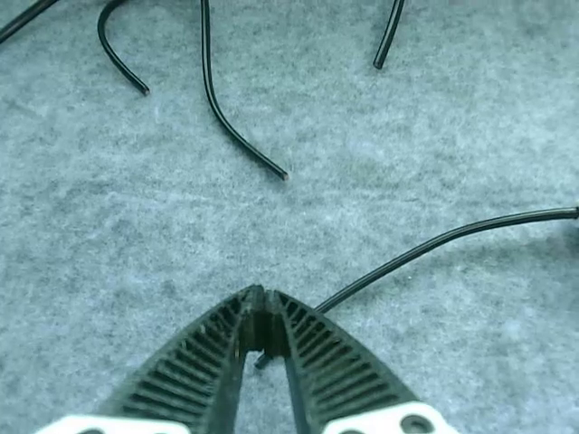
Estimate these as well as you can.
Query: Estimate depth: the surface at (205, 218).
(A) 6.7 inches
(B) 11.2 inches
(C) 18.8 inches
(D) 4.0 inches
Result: A
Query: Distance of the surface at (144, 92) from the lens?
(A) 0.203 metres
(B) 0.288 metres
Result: A
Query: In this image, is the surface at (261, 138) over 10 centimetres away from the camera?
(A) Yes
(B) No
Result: A
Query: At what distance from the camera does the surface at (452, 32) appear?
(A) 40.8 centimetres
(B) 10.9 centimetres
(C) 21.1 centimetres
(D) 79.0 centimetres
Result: C
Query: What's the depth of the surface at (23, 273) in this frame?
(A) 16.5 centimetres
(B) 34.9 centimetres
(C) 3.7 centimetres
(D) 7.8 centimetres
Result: A
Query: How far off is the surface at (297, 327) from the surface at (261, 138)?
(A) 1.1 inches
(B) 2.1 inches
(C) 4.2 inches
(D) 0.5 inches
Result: C
